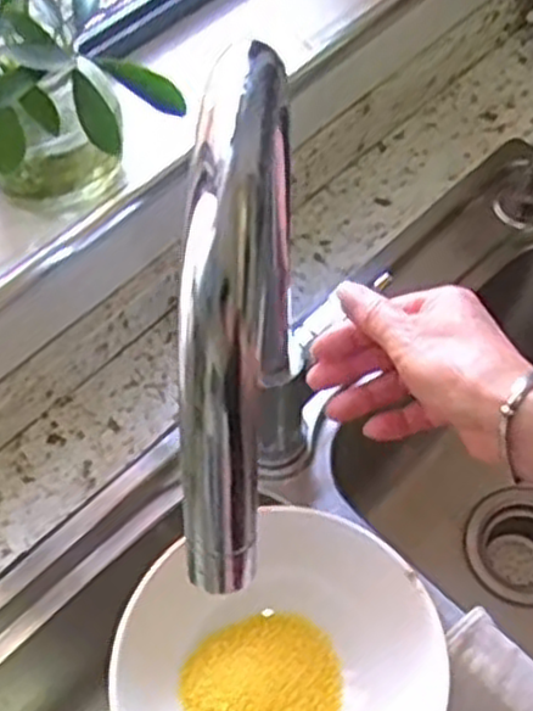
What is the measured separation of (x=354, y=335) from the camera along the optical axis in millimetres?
487

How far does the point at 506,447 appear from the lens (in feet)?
1.304

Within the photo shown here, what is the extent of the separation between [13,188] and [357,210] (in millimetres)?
270

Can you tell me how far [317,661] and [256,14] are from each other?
1.600ft

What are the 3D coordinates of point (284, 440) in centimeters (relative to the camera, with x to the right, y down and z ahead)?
(1.2, 5.7, 58.0)

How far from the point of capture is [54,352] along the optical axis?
580mm

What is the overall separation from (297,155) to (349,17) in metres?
0.113

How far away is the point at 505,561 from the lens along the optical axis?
31.76 inches

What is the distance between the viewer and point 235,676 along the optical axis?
36.5 centimetres

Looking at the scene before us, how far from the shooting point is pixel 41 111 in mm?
474

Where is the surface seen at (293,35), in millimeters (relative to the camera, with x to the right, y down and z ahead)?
(21, -231, 670)

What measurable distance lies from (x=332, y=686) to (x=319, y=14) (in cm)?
50.3

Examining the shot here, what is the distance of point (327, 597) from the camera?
0.379m

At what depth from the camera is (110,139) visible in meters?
0.454

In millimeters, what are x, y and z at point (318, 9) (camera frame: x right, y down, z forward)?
(40, -255, 684)

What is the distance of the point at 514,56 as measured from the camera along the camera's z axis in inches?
30.77
